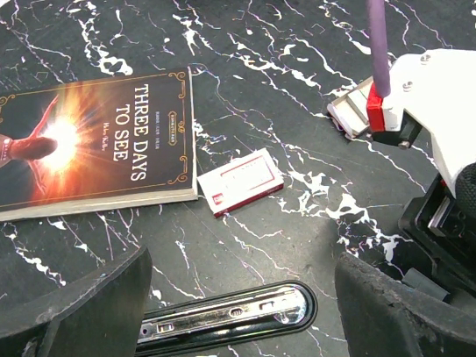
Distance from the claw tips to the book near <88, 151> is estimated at 0.267 m.
